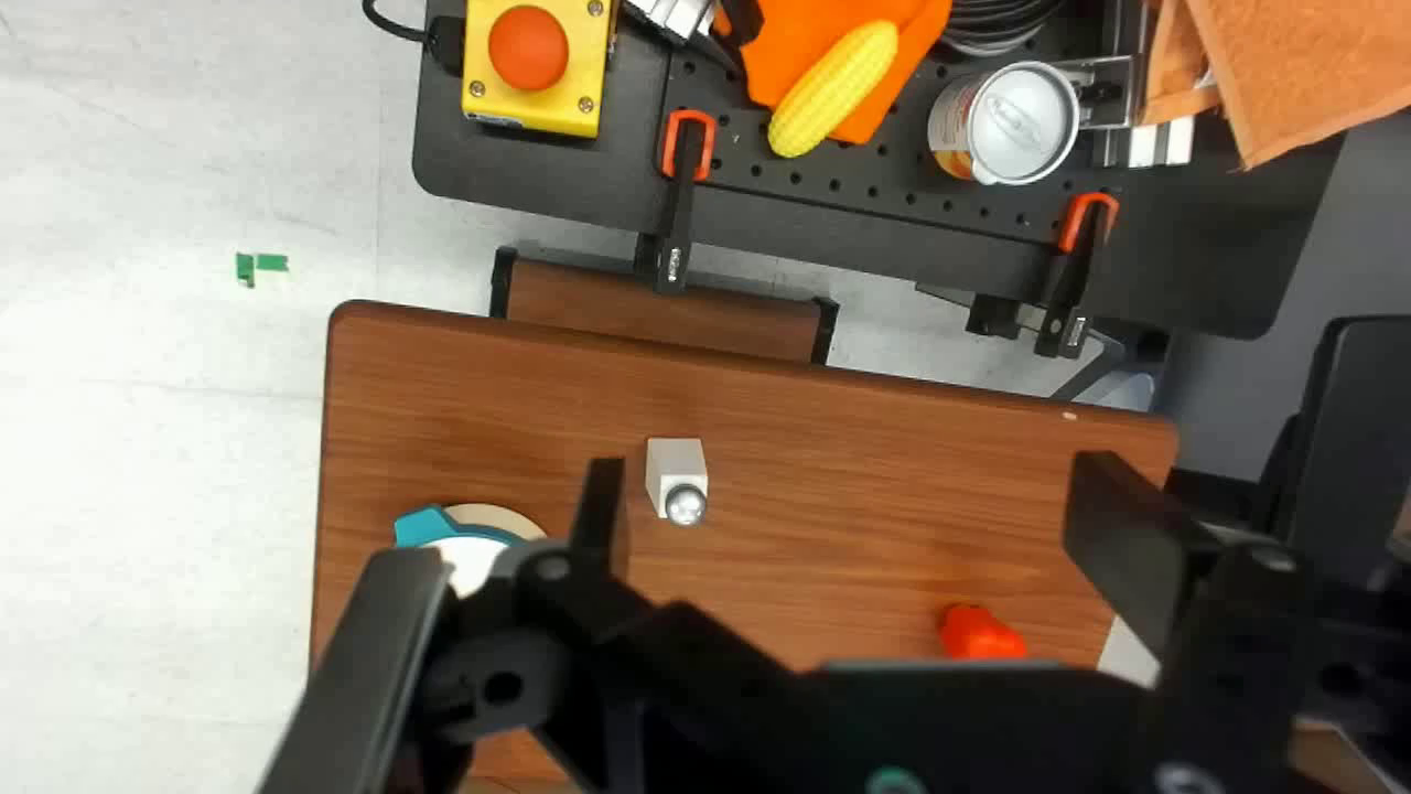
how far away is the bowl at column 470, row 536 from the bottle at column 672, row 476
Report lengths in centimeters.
12.9 centimeters
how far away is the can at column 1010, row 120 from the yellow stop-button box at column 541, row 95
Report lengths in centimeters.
25.4 centimeters
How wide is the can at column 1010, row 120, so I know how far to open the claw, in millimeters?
83 millimeters
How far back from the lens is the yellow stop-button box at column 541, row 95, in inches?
16.6 inches
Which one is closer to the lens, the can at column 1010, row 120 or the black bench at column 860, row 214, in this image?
the can
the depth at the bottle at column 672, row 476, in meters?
0.496 meters
